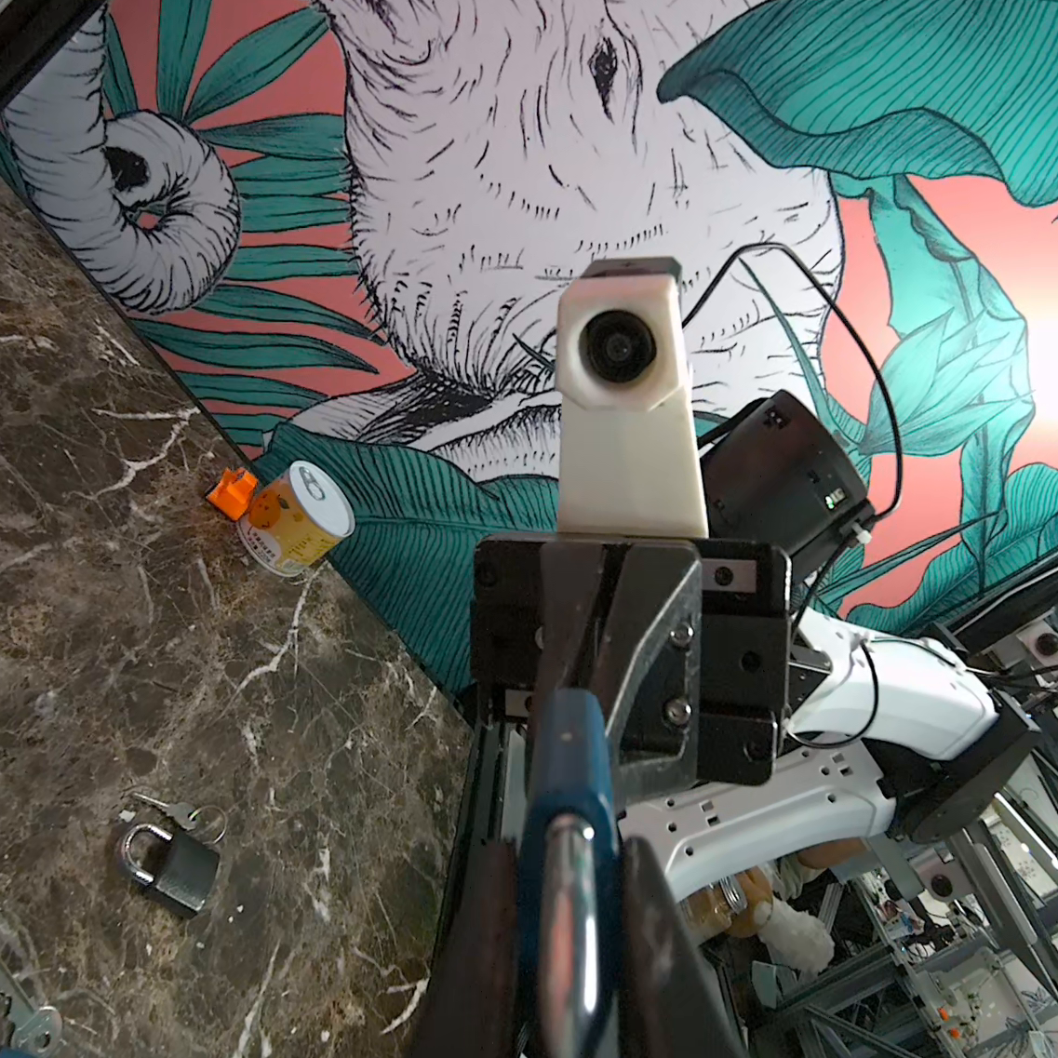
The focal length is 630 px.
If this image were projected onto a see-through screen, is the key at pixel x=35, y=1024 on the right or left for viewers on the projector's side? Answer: left
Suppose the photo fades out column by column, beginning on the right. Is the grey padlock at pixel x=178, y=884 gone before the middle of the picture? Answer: no
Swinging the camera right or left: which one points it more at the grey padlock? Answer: left
